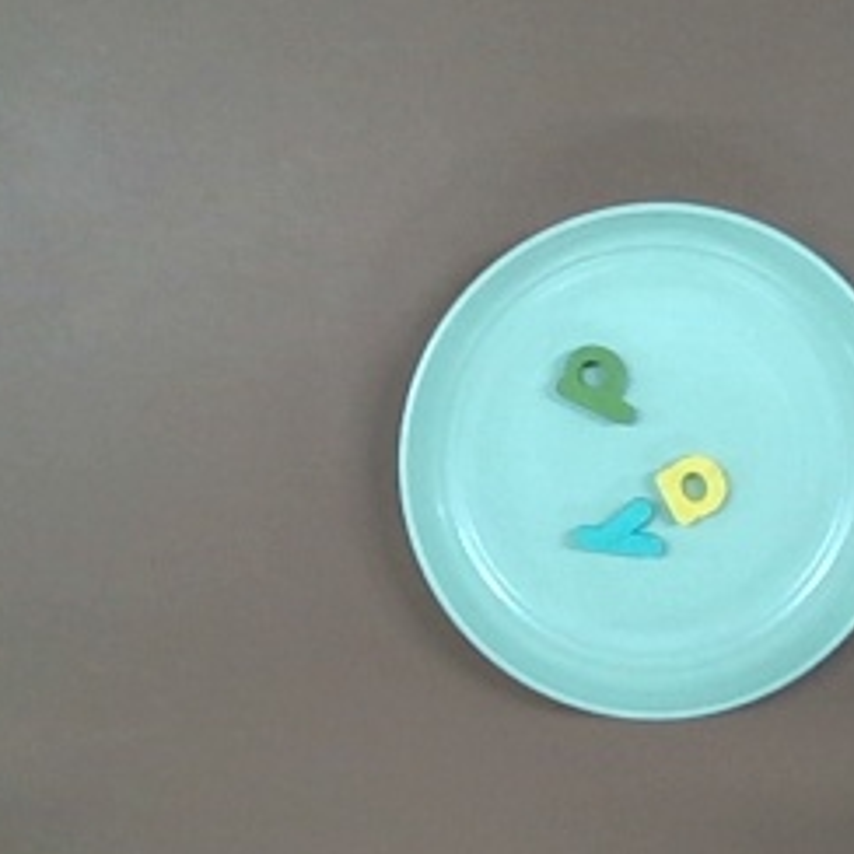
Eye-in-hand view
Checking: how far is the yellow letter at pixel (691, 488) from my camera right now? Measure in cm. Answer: 54 centimetres
